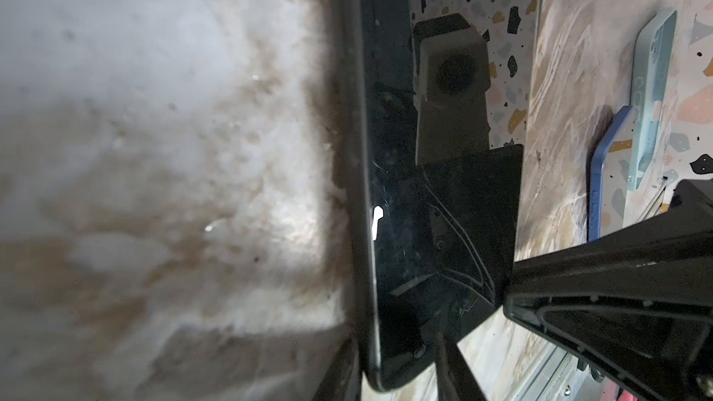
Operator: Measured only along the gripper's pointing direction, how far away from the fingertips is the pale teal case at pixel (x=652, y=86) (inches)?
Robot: Approximately 9in.
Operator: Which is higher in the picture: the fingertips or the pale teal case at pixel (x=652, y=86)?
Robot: In the picture, the pale teal case at pixel (x=652, y=86) appears higher than the fingertips.
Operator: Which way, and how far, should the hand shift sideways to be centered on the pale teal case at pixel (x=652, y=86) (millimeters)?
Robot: For the pale teal case at pixel (x=652, y=86): 233mm to the right.
